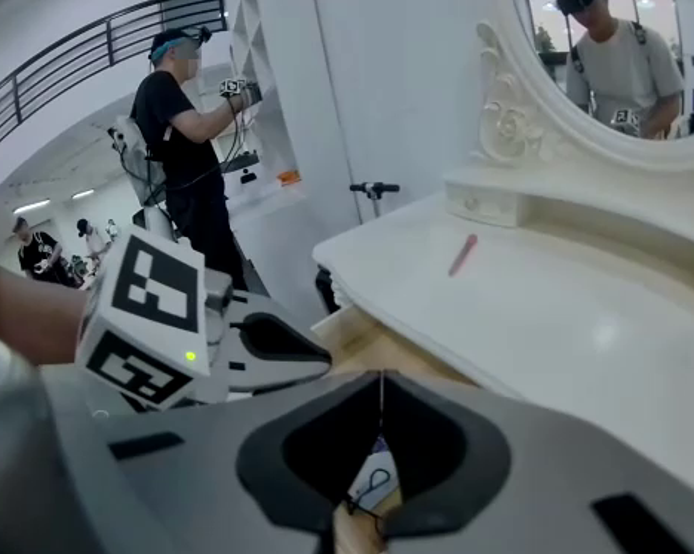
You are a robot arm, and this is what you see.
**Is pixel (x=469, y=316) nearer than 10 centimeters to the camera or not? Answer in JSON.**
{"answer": false}

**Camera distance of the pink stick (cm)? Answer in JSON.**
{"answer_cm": 32.8}

